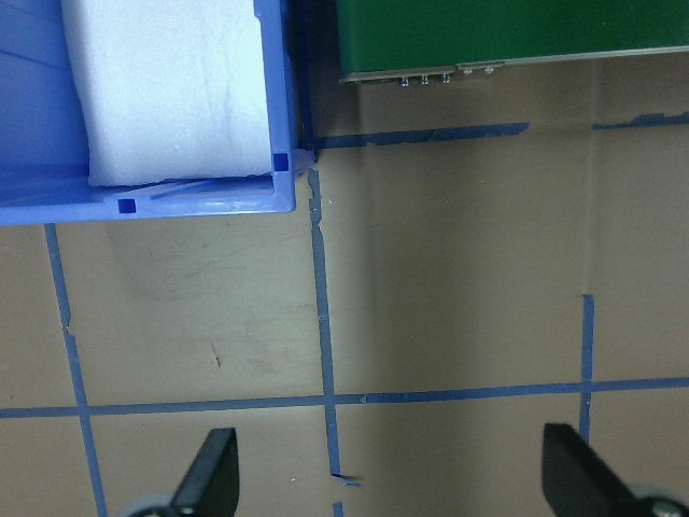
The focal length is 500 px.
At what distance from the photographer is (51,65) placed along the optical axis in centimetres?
36.8

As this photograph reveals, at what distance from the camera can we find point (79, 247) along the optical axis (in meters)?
0.452

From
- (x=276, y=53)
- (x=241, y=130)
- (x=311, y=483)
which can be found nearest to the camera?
(x=276, y=53)

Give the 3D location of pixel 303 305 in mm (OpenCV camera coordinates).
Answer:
(-41, 41, 458)

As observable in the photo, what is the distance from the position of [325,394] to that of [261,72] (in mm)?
291

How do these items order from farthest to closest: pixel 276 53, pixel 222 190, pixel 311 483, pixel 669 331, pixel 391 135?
pixel 311 483
pixel 669 331
pixel 391 135
pixel 222 190
pixel 276 53

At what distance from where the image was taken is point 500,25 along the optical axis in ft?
1.101

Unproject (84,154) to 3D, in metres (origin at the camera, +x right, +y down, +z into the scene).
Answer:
(-0.214, -0.086, 0.407)

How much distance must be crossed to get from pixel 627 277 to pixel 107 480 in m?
0.537

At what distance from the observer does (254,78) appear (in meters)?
0.385

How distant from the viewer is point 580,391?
468mm

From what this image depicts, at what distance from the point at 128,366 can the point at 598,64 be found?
19.44 inches

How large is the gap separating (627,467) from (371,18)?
1.540 ft

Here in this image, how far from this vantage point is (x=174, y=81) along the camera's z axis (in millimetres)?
387

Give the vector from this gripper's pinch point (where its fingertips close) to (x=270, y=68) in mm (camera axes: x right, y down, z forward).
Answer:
(-56, -166, 121)

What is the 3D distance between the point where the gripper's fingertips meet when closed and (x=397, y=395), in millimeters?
323

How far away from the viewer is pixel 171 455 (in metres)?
0.495

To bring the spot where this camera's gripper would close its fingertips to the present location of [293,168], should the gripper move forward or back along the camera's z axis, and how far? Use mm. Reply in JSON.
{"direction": "forward", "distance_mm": 136}

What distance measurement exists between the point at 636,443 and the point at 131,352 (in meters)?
0.490

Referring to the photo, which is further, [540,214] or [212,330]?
[212,330]

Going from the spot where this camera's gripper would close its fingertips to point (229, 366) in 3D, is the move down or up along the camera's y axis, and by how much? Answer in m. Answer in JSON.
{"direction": "down", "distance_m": 0.043}

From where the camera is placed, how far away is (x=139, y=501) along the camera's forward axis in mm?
508

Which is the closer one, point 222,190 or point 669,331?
point 222,190

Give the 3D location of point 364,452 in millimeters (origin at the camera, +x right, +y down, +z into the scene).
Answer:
(17, 188, 488)

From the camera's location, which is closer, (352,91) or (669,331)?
(352,91)

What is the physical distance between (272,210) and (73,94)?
0.729 ft

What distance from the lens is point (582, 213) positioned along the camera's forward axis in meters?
0.433
